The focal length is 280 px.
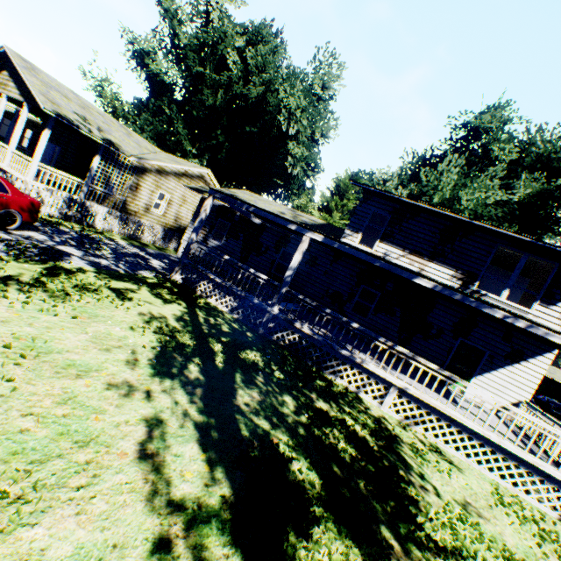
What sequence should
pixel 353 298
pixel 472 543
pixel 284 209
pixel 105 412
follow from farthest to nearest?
1. pixel 284 209
2. pixel 353 298
3. pixel 472 543
4. pixel 105 412

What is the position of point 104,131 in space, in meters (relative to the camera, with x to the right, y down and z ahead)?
(-10.32, -8.72, 16.47)

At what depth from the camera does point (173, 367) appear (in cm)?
592

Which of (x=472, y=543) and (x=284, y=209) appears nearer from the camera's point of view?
(x=472, y=543)

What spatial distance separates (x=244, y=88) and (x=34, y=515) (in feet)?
169

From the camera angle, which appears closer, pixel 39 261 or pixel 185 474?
pixel 185 474

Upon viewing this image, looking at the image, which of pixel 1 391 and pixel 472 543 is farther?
pixel 472 543

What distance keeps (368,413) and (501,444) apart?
363 centimetres

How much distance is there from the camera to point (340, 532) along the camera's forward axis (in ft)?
12.8

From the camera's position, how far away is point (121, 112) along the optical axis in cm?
4894

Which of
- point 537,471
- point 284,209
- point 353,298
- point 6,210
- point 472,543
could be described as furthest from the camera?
point 284,209

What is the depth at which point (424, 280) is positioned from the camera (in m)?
8.96

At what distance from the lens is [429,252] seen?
13.5m

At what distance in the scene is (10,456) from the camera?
2.93 metres

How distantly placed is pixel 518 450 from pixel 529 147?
3430 cm

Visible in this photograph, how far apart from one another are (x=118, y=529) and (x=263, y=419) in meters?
3.14

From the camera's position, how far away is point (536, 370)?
11648 millimetres

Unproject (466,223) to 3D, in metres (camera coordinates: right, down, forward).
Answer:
(8.37, -2.58, 12.60)

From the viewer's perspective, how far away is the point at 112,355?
5.36 meters

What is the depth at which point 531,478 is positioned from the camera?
766cm

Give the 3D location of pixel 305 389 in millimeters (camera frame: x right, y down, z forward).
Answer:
(705, 3079, 7914)

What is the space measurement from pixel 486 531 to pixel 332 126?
163 feet

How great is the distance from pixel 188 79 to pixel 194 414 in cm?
5208
